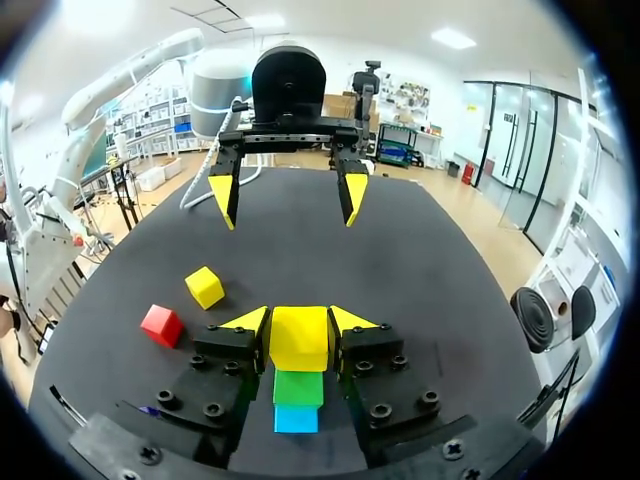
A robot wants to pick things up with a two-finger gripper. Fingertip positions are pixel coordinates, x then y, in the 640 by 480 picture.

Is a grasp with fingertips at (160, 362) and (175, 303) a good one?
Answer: Yes

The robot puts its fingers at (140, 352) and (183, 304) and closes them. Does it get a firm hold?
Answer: Yes

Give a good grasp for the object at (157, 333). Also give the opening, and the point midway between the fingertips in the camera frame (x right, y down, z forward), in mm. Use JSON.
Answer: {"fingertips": [[143, 342], [191, 320]], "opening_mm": 65, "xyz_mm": [-144, 102, 165]}

